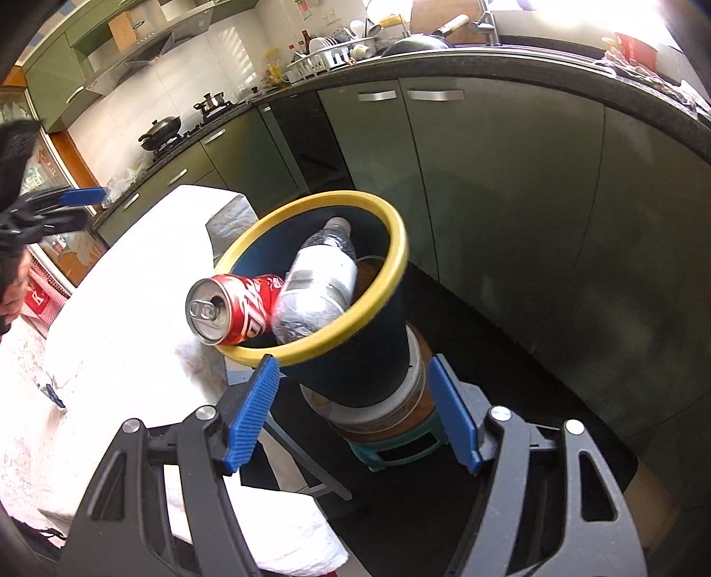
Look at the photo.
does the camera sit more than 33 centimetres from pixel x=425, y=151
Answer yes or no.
yes
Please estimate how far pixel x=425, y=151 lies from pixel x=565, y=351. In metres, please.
approx. 0.579 metres
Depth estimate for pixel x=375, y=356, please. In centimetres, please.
approx. 28.3 centimetres
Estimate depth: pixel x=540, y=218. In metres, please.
approx. 0.383 metres
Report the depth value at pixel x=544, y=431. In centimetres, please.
approx. 6.6 centimetres
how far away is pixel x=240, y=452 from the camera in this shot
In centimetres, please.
approx. 6.7 centimetres
